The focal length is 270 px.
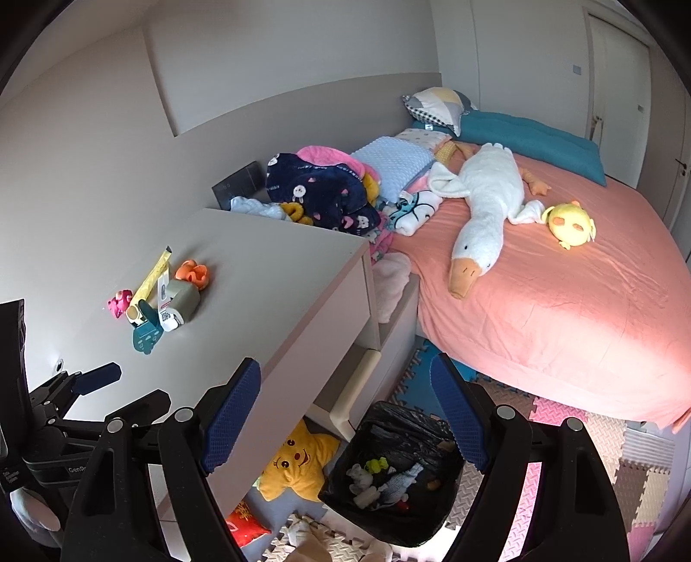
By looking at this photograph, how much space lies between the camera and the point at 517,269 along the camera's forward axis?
2.187ft

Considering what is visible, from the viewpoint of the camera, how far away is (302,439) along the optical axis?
2.615 ft

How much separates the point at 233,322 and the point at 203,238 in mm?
279

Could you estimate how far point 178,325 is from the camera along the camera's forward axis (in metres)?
0.33

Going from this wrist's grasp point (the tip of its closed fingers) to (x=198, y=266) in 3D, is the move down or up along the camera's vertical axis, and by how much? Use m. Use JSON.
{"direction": "up", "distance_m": 0.077}

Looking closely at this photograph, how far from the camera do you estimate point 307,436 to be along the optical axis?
81.7 centimetres

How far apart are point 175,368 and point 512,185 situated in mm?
1089

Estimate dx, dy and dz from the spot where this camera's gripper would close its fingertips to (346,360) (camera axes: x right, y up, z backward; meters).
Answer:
(0.001, -0.131, -0.497)

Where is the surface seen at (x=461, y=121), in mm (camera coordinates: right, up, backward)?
(762, 1119, -1369)

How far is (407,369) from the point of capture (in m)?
1.02

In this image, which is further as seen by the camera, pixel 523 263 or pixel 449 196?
pixel 449 196

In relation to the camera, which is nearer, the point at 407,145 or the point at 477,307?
the point at 477,307

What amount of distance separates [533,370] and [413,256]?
1.911 ft

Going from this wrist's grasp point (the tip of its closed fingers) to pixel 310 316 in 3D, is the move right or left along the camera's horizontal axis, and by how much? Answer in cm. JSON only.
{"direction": "left", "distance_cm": 4.5}

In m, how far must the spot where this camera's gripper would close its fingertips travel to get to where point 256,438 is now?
0.26

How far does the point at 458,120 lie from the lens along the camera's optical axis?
53.66 inches

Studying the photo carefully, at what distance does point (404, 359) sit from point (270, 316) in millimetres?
739

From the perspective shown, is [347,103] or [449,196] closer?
[449,196]

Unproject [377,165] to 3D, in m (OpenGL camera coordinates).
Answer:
(0.112, 0.441, -0.861)

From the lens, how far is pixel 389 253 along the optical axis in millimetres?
778

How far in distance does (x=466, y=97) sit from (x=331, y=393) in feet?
6.95

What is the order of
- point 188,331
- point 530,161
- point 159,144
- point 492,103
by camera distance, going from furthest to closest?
1. point 492,103
2. point 530,161
3. point 159,144
4. point 188,331

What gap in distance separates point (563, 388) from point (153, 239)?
136.6cm

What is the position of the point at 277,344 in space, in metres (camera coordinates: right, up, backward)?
(-0.079, -0.062, -0.295)

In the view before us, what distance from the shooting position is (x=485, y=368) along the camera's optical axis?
0.85 metres

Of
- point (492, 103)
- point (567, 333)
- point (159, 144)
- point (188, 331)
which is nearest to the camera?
point (188, 331)

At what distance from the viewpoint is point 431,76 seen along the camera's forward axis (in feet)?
5.49
